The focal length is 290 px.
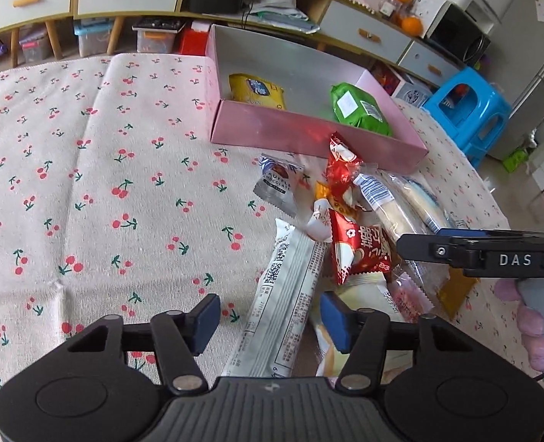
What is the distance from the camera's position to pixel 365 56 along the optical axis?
135.8 cm

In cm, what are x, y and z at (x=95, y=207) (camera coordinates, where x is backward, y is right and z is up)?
(-16.9, -12.1, 1.1)

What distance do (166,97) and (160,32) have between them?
2.786 ft

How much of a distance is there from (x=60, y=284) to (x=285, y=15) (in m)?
1.100

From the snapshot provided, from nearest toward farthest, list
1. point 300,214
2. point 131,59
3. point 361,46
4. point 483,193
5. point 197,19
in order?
point 300,214, point 131,59, point 483,193, point 197,19, point 361,46

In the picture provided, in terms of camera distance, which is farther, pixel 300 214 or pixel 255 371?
pixel 300 214

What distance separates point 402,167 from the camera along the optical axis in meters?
0.314

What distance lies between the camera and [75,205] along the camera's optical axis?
0.164 m

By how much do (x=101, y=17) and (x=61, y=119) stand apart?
92.9cm

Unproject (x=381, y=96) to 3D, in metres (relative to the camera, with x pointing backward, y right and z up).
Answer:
(-0.369, 0.161, 0.185)

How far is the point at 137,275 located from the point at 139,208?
0.049m

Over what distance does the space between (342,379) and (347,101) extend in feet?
1.045

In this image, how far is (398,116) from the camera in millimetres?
343

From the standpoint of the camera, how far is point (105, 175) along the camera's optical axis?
0.185 m

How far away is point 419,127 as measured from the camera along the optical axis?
44.8 centimetres

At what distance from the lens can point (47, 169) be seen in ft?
0.557

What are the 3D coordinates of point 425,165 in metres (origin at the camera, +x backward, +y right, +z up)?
(-0.372, 0.225, 0.084)

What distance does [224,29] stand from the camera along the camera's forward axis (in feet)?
1.003

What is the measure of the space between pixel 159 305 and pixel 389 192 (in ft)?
0.631

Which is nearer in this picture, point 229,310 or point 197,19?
point 229,310

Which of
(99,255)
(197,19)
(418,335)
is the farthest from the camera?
(197,19)

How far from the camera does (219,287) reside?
17.0cm
